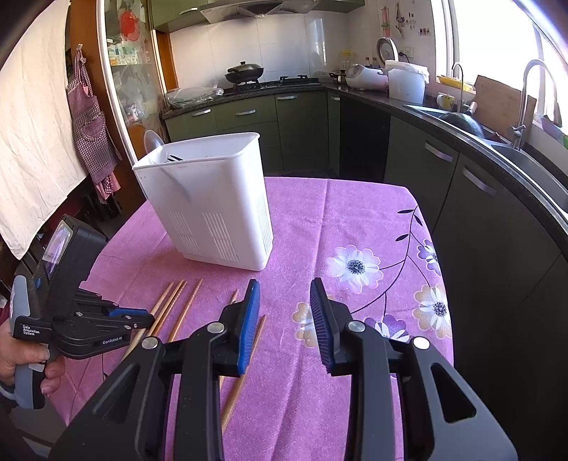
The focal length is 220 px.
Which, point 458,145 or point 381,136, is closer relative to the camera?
point 458,145

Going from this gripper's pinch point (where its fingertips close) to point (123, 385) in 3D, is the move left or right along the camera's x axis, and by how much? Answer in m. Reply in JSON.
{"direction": "left", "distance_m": 0.052}

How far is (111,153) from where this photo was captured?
93.5 cm

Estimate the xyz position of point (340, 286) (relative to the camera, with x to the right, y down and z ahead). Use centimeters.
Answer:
(6.9, 6.1, 24.4)

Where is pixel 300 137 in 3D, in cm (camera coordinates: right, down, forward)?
(15.1, -77.7, 164.2)

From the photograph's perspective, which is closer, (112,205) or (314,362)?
(314,362)

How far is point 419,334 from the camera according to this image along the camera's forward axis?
0.182 metres

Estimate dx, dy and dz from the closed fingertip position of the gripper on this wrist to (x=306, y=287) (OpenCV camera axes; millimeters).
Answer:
(28, 26, 119)

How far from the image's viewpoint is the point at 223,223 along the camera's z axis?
0.219m

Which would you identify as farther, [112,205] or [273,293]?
[112,205]

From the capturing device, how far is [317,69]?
1.662m

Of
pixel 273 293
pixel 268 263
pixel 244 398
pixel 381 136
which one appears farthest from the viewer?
pixel 381 136

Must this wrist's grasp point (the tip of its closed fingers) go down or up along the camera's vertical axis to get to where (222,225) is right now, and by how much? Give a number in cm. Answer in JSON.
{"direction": "up", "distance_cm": 4.6}

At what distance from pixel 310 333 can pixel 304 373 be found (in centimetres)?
4.3

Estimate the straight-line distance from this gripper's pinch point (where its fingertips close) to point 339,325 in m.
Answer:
0.049

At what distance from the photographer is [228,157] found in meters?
0.163

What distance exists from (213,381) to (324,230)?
27.8 centimetres

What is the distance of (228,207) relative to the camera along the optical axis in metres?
0.201

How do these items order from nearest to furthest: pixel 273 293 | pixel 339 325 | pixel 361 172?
1. pixel 339 325
2. pixel 273 293
3. pixel 361 172

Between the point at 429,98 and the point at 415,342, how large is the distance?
54.51 inches

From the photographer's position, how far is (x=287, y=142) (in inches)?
65.28

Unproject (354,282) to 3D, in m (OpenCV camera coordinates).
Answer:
(0.086, 0.058, 0.244)

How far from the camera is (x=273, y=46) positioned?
1477mm

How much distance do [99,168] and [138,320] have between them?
1.249m

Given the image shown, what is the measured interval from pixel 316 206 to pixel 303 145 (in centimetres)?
150.7

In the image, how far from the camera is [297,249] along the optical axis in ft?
0.961

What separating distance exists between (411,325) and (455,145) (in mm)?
547
